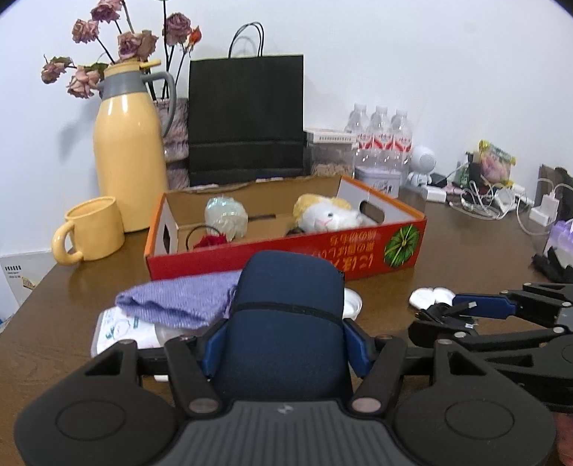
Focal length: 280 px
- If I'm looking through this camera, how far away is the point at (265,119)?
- 22.4 inches
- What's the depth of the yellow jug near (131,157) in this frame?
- 16.1 inches
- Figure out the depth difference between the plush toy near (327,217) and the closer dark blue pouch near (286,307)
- 8.1 inches
